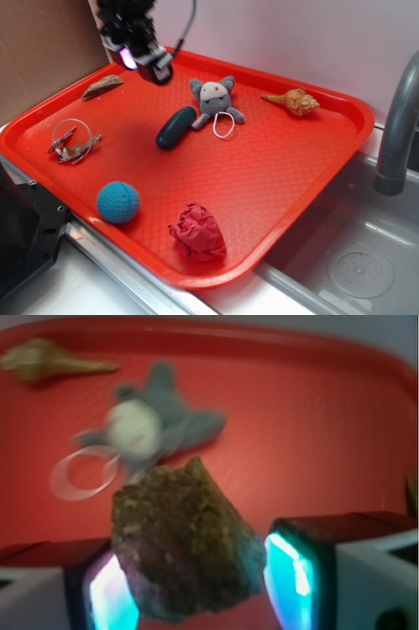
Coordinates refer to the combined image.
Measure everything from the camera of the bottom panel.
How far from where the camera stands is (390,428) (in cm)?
15.8

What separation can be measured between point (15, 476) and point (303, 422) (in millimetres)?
221

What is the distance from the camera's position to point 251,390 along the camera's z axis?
0.16 meters

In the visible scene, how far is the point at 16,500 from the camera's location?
15.0 cm

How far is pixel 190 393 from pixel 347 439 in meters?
0.12

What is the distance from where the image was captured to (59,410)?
0.16 metres

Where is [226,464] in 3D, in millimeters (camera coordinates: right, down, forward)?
(19, -7, 151)

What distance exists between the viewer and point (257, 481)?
0.15 m

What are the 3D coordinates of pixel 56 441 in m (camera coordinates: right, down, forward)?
(-0.108, -0.026, 0.158)

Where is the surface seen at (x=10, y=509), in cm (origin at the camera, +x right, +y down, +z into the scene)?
(-13.9, 2.5, 14.8)

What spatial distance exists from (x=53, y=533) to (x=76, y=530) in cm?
1.7

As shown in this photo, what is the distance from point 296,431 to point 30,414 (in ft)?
0.68

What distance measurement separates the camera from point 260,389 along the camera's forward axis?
0.16m

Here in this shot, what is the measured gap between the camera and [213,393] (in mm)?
161

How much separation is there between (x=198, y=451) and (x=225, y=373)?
6.7 centimetres

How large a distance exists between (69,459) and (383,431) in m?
0.24

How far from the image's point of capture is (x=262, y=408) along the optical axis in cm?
16.0

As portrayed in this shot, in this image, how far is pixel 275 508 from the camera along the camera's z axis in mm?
146
